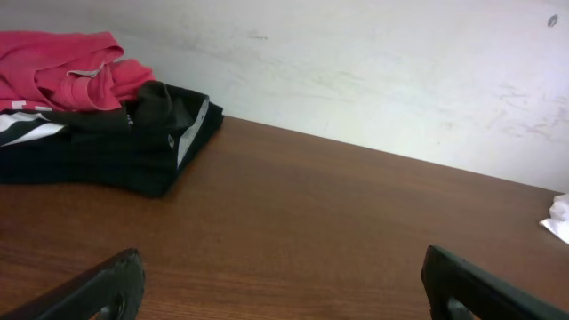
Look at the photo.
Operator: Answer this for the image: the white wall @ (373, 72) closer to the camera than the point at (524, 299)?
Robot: No
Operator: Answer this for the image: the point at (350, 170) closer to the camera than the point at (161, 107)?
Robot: No
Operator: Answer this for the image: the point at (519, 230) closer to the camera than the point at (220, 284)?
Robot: No
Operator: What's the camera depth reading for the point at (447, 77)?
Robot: 59.0 cm
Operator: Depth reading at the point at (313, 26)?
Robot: 54.0 cm
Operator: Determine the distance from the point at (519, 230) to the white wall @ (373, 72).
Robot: 39.7 cm
